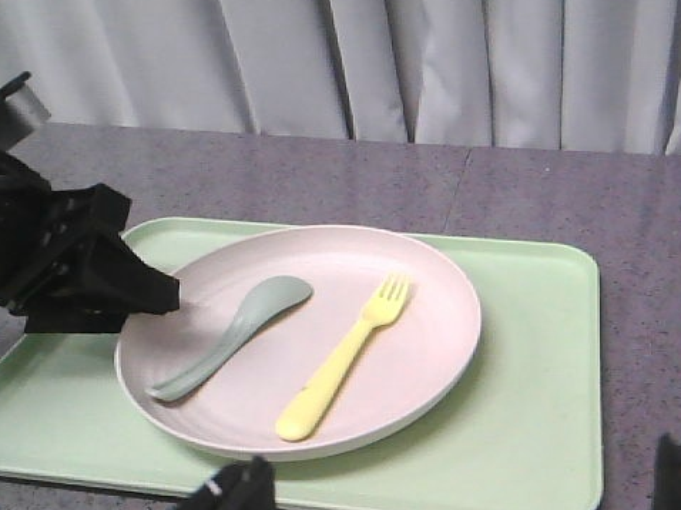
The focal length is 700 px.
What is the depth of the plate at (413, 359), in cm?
41.6
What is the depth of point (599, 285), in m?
0.53
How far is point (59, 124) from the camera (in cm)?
78.8
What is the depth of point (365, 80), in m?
0.70
